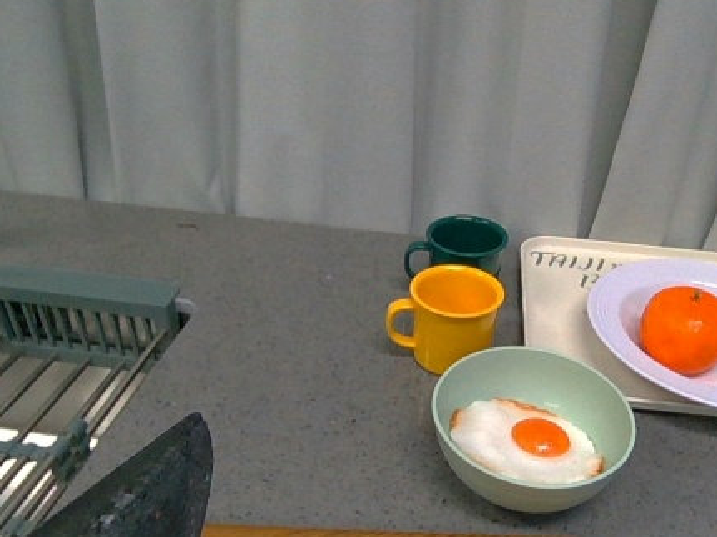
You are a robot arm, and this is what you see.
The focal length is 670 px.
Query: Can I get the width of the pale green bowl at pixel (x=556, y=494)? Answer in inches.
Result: The pale green bowl at pixel (x=556, y=494): about 5.0in.
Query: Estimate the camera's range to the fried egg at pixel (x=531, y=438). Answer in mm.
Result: Approximately 455mm.
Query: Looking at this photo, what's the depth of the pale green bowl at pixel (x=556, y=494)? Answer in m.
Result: The depth is 0.391m.
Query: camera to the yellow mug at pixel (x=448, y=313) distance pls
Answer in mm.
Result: The depth is 510mm.
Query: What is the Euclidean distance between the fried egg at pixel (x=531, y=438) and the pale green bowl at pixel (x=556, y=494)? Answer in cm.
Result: 6.8cm
